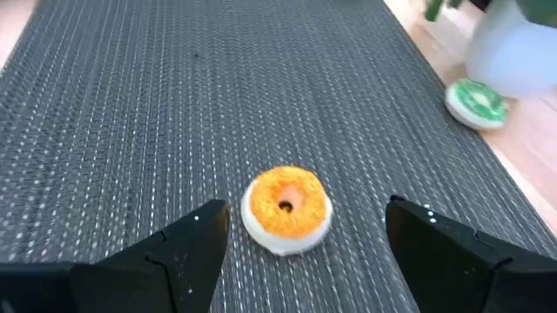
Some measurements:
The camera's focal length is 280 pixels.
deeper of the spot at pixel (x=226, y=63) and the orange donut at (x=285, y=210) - the spot at pixel (x=226, y=63)
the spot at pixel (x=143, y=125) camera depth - 0.191 metres
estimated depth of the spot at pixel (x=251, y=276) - 0.146 metres
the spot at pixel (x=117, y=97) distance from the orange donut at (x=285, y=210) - 0.150 metres
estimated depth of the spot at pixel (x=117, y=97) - 0.202 metres
